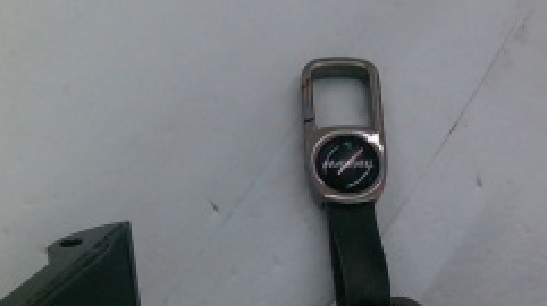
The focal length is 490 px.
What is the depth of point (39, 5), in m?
0.14
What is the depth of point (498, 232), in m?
0.13
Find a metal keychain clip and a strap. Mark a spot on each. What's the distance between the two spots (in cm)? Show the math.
Metal keychain clip: pixel (346, 148), depth ≈ 12.4 cm
Strap: pixel (362, 279), depth ≈ 11.2 cm
Gap in the image plane ≈ 3.2 cm
Depth gap = 12.4 - 11.2 = 1.2 cm
Total distance = √(gap in the image plane² + depth gap²) = √(3.2² + 1.2²) = 3.4 cm
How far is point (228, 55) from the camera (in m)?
0.14
